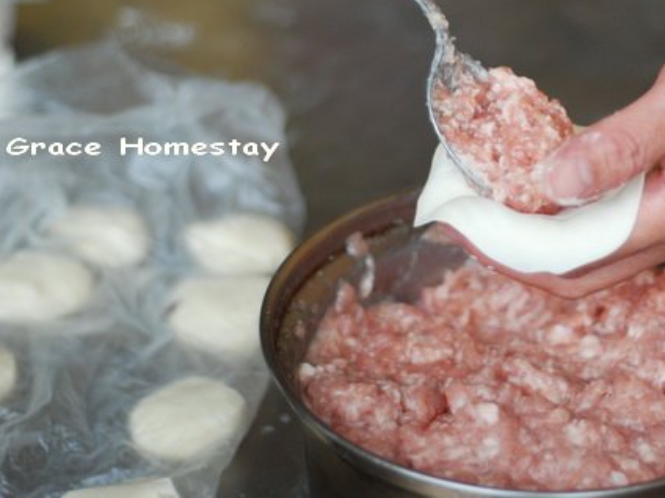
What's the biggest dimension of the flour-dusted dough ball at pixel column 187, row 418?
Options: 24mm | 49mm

49mm

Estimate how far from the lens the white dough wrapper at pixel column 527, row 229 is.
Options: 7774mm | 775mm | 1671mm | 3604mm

775mm

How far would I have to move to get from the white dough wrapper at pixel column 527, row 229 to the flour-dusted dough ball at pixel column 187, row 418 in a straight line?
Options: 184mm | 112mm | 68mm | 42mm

184mm

